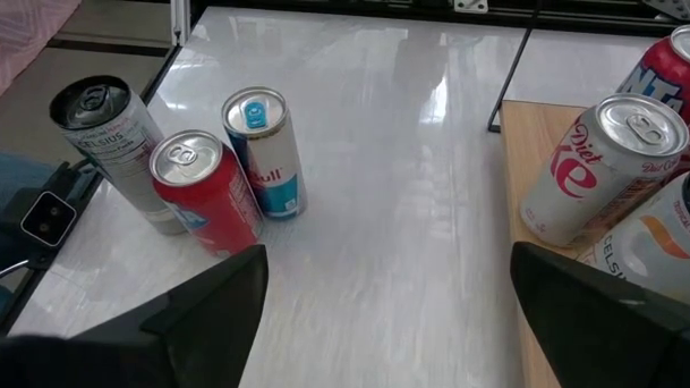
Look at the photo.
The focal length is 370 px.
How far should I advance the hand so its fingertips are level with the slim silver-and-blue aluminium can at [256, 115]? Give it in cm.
It's 18.7 cm.
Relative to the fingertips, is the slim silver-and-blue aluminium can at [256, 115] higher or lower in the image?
In the image, the slim silver-and-blue aluminium can at [256, 115] appears higher than the fingertips.
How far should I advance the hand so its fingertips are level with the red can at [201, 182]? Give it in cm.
It's 15.4 cm.
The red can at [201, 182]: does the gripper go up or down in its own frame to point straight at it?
It's down in the gripper's frame.
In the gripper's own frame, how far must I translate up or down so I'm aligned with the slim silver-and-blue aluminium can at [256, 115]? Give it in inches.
Go 0.8 in up.
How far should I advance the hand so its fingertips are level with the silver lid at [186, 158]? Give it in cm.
It's 16.8 cm.
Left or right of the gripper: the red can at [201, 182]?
Left, I think.
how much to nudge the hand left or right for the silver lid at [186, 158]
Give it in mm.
Roughly 135 mm to the left.
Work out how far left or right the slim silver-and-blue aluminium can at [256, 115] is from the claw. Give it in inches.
3.3 in to the left, more or less.
